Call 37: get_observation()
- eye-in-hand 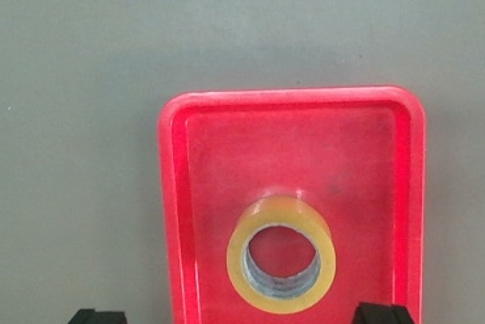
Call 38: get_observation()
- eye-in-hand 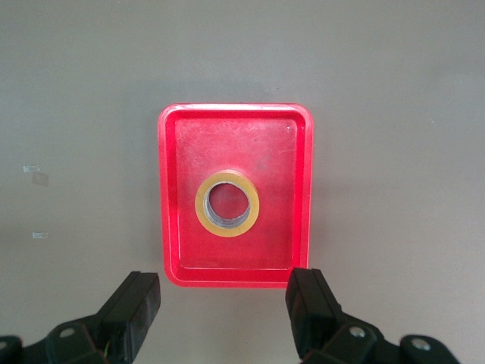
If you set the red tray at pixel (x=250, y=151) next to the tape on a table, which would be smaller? The tape
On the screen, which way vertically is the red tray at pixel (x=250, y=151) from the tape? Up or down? Up
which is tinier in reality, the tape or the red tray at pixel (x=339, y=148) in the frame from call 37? The tape
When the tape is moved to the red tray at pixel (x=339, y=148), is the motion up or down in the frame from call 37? Up
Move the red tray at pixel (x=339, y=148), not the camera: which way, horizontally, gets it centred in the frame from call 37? Left
